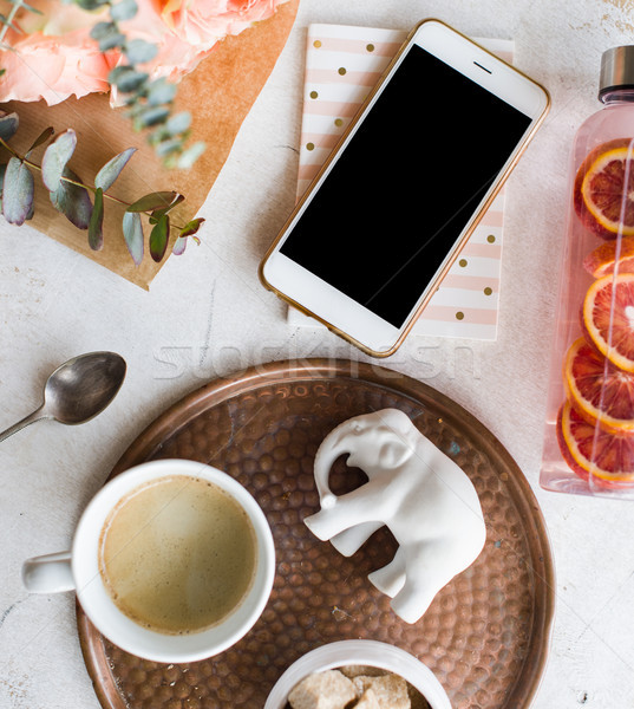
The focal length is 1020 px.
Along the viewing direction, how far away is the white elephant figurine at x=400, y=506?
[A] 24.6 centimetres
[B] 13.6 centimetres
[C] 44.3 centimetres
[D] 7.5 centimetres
C
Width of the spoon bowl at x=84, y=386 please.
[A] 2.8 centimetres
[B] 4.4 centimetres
A
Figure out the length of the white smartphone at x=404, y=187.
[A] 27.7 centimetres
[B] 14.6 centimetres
B
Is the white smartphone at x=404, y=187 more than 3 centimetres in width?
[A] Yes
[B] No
A
